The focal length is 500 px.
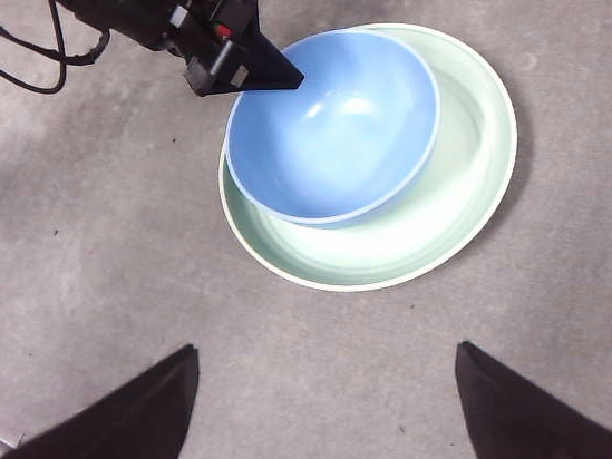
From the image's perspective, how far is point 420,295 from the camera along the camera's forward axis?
1.012 feet

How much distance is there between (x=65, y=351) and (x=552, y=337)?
32.9 centimetres

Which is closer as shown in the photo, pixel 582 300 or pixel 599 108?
pixel 582 300

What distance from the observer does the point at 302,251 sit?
338mm

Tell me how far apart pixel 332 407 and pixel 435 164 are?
169 millimetres

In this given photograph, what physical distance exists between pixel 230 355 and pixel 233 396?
2.6 cm

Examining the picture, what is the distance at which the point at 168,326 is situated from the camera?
13.99 inches

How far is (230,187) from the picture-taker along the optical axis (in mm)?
354

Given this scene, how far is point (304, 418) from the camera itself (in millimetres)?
302

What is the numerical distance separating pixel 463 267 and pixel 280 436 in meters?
0.151

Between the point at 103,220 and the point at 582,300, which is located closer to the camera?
the point at 582,300

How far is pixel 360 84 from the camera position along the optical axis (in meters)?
0.349

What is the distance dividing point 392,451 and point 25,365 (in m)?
0.276

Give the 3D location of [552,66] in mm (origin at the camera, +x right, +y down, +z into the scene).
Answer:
(166, -110, 337)

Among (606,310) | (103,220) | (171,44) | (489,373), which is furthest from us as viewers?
(103,220)

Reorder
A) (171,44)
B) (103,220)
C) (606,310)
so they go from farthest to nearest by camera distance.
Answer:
1. (103,220)
2. (171,44)
3. (606,310)

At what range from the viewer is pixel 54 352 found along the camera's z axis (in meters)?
0.377

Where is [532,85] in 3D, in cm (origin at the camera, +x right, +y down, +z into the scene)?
(15.3, -9.7, 33.6)

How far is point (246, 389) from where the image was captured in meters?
0.320

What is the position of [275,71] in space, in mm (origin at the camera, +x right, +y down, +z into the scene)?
(-19, -101, 327)

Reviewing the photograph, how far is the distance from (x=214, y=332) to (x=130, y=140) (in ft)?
0.621

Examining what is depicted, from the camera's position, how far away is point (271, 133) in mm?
356

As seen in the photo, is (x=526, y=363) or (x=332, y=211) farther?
(x=332, y=211)
